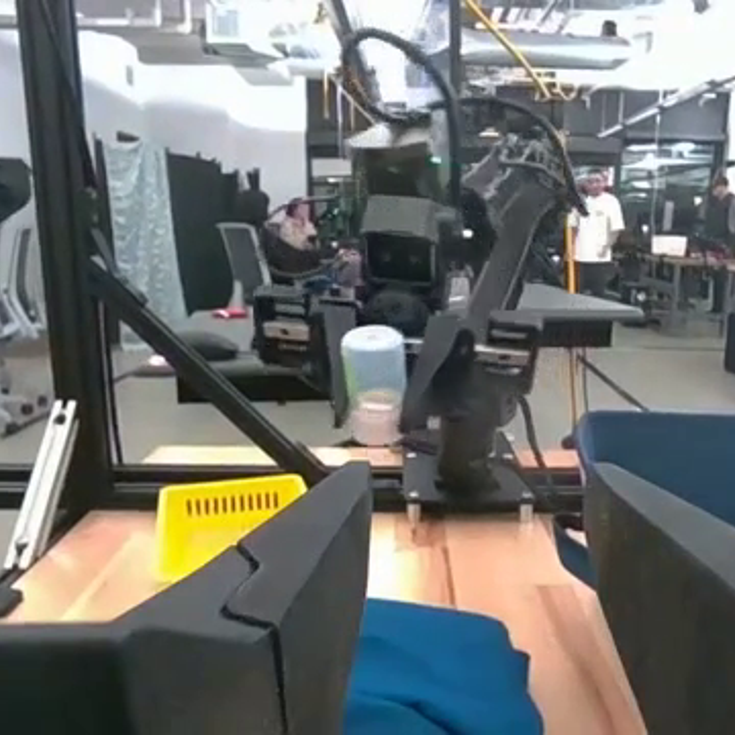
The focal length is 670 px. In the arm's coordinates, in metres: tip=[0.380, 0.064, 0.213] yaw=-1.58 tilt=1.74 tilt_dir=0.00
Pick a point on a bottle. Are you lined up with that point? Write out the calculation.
Bottle: at (372, 382)
Where the gripper would land if it went straight down: below the image
Error right in the image ≈ -0.041 m
Error up in the image ≈ 0.266 m
Image right, in the arm's axes = (cos(yaw), sin(yaw)) = (cos(-1.58), sin(-1.58)) = (-0.009, -1.000)
Image up, in the arm's axes = (-sin(yaw), cos(yaw)) = (1.000, -0.009)
Move = error right × image right + error up × image up = -0.041 × (-0.009, -1.000) + 0.266 × (1.000, -0.009) = (0.266, 0.039) m
New position = tip + move = (0.380, 0.064) + (0.266, 0.039) = (0.646, 0.103) m
Distance to move = √(0.266² + 0.039²) = 0.269 m
Lined up (within 0.02 m)? 0.269 ≥ 0.02, so no
